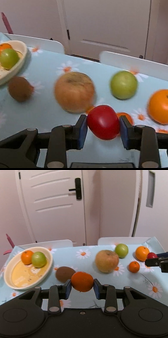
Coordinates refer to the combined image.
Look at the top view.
The red fruit at (x=103, y=121) measures 26 mm across.
The camera sees the red fruit at (x=103, y=121) at a depth of 128 mm.
